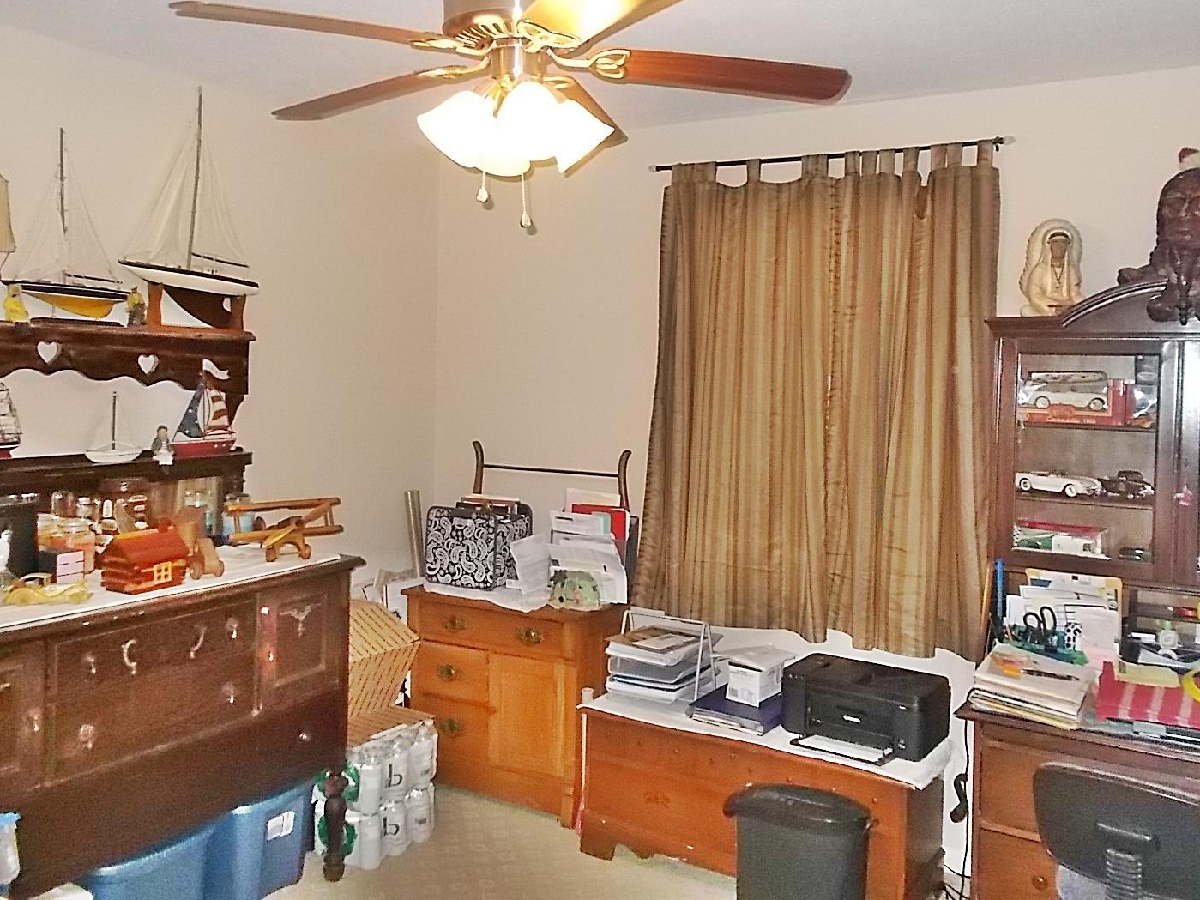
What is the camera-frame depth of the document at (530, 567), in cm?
368.0
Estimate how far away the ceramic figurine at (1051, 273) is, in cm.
272.5
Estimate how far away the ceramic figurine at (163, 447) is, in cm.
300.2
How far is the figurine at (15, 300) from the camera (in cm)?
273.9
